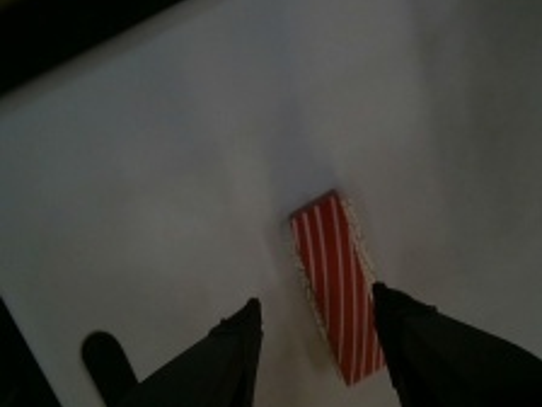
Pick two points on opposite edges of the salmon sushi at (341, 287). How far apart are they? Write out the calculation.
True size: about 3.2 cm
Edges: (313, 297), (370, 277)
Size in pixels = sqrt((370 - 313)^2 + (297 - 277)^2) = 60 px
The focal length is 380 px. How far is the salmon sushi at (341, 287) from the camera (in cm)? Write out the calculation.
Depth = focal length * true size / size in pixels = 380 * 3.2 / 60 = 20.3 cm
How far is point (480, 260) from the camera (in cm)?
24.2
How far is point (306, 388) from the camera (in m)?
0.256
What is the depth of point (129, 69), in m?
0.184
